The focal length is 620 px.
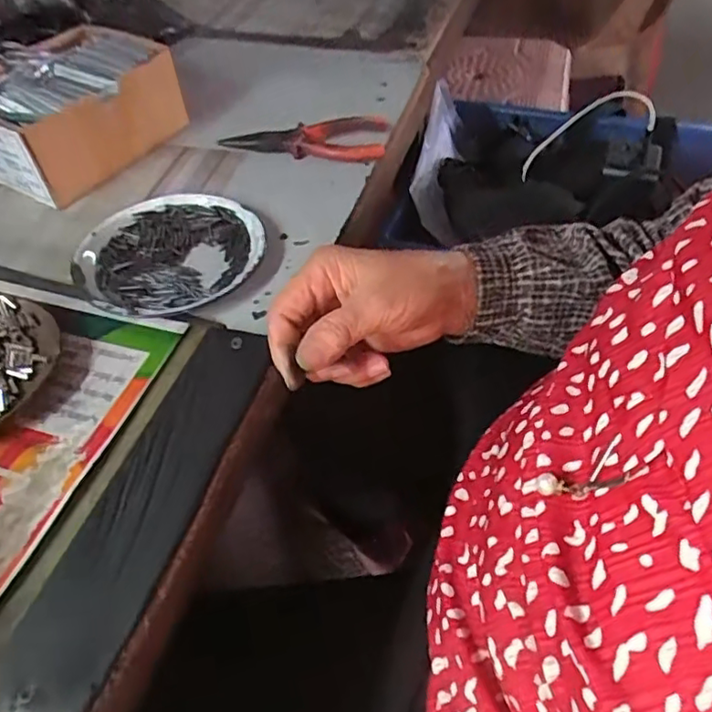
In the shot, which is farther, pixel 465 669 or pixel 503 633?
pixel 465 669

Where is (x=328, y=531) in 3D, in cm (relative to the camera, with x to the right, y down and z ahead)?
(-4.5, 28.5, 101.2)

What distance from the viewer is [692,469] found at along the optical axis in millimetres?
216

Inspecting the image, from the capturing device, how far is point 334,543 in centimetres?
101.8

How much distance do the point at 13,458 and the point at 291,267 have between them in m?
0.222

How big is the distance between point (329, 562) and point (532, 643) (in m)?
0.776

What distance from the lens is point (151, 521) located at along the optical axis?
12.95 inches

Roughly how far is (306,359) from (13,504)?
17.6cm

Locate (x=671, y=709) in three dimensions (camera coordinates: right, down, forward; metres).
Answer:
(0.100, 0.112, 0.198)

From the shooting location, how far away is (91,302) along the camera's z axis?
428mm

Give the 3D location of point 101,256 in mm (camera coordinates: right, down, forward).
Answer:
(-190, -74, 466)

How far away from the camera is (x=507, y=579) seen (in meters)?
0.300

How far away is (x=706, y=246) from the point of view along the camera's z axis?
259 millimetres

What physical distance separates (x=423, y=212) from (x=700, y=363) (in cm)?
48.8

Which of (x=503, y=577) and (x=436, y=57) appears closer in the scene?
(x=503, y=577)

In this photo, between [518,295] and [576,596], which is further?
[518,295]

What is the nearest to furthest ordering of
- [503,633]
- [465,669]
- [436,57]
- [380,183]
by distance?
[503,633], [465,669], [380,183], [436,57]

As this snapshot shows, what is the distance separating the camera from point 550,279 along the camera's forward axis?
0.380 metres

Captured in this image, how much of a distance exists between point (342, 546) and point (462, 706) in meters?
0.682

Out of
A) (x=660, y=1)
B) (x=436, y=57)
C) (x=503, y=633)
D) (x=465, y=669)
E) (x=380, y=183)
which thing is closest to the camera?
(x=503, y=633)

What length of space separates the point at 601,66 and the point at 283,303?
103.1cm

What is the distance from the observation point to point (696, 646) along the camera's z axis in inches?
7.66

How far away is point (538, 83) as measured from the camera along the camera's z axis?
931 millimetres
